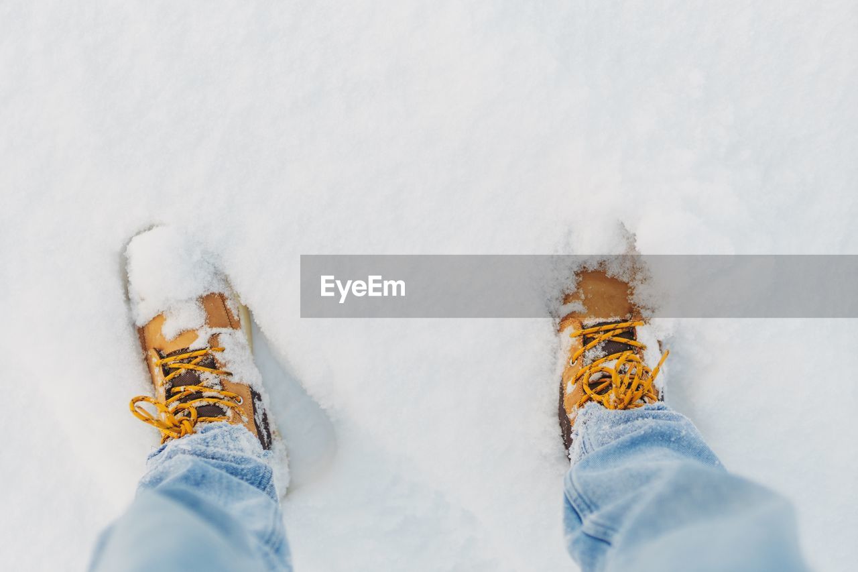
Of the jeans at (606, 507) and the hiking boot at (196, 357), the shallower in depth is the jeans.
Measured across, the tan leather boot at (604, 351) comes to 10 cm.
